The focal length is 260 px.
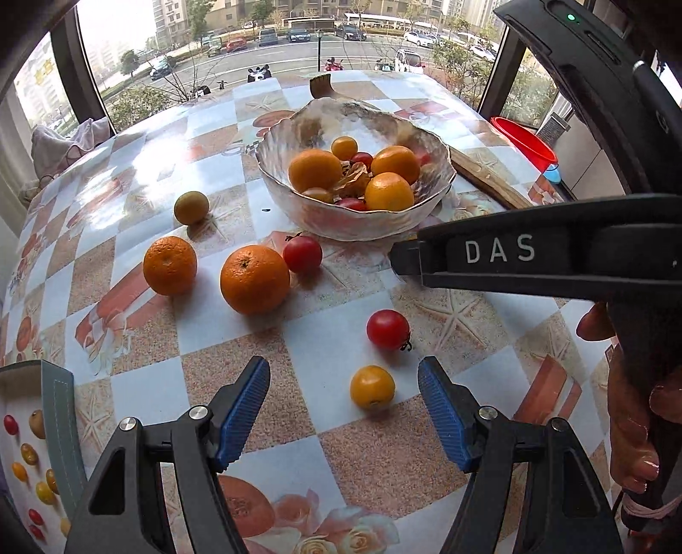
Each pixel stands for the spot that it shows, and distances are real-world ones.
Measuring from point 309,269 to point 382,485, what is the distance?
12.7 centimetres

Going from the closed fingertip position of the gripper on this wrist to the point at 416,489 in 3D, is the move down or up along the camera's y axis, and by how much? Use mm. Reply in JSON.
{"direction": "down", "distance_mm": 71}

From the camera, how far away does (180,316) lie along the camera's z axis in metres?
0.14

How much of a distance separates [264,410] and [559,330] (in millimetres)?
210

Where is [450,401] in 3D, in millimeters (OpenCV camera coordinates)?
(37, 38, 80)

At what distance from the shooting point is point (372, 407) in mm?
117

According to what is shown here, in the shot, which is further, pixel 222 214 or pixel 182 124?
pixel 182 124

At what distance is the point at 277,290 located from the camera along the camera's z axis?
13.2cm

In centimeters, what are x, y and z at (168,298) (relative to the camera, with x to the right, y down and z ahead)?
(-11.7, 0.4, 14.7)

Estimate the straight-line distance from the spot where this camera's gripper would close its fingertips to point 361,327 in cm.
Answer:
2.4

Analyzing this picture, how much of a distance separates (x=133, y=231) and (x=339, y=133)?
0.20 m

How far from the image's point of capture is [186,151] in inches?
8.54

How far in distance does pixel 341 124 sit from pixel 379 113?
3.4cm

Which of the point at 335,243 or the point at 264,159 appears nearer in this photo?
the point at 264,159

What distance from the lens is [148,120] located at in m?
0.24

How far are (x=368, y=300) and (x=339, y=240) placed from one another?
4.0 centimetres

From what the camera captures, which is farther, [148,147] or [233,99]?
[233,99]

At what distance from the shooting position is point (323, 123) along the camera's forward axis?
7.26 inches

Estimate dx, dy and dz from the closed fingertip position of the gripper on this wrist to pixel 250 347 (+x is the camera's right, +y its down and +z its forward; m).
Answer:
(-0.051, -0.004, 0.007)

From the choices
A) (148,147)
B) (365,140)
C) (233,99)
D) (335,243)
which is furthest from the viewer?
(233,99)

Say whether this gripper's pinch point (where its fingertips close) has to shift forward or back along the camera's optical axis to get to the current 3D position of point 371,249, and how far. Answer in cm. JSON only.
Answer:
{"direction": "forward", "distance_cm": 4.0}

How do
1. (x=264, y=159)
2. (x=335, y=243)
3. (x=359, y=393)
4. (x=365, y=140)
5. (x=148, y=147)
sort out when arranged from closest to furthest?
(x=359, y=393)
(x=264, y=159)
(x=335, y=243)
(x=365, y=140)
(x=148, y=147)

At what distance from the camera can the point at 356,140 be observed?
198 mm

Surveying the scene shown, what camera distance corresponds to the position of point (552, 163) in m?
0.72

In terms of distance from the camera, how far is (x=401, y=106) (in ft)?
0.88

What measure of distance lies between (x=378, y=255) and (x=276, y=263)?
0.224 ft

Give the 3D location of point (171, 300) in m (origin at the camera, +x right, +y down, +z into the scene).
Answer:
(-0.113, 0.006, 0.147)
